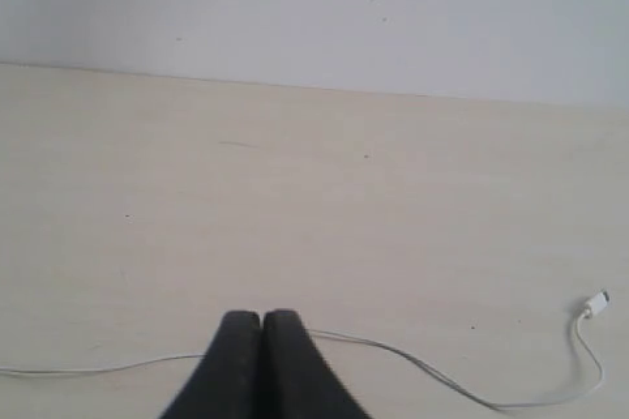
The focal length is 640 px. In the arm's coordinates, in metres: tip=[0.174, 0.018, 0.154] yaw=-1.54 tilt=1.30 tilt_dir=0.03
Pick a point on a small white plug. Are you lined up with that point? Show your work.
Small white plug: pixel (597, 304)
Going straight down, the gripper lands: below the picture
Offset right in the picture ≈ 0.236 m
Offset up in the picture ≈ 0.221 m
Picture right, in the arm's axes = (cos(yaw), sin(yaw)) = (cos(-1.54), sin(-1.54)) = (0.031, -1.000)
Picture up, in the arm's axes = (-sin(yaw), cos(yaw)) = (1.000, 0.031)
Move = offset right * picture right + offset up * picture up = 0.236 * (0.031, -1.000) + 0.221 * (1.000, 0.031) = (0.228, -0.229) m
Goal = tip + move = (0.174, 0.018) + (0.228, -0.229) = (0.402, -0.211) m
Distance to move = sqrt(0.228^2 + (-0.229)^2) = 0.323 m
Lined up (within 0.02 m)? 0.323 >= 0.02, so no
